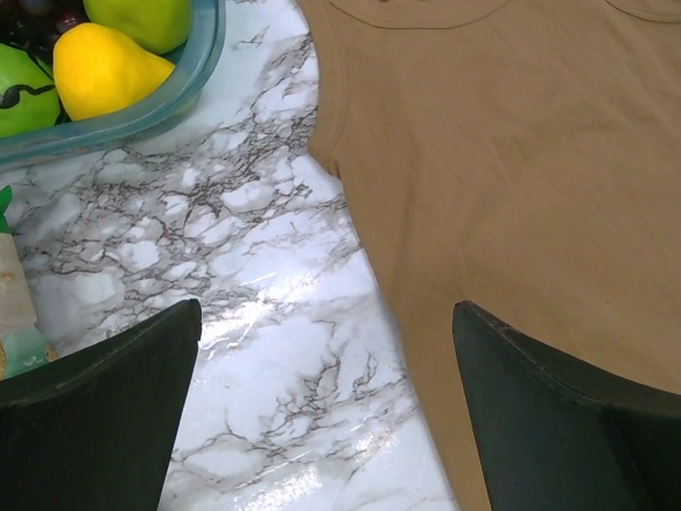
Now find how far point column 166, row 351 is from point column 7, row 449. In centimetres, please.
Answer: 5.6 cm
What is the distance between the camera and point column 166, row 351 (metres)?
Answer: 0.122 m
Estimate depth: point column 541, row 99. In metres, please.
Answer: 0.359 m
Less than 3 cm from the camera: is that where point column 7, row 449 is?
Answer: no
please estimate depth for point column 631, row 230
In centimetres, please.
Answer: 35.0 cm
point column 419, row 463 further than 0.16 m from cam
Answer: yes
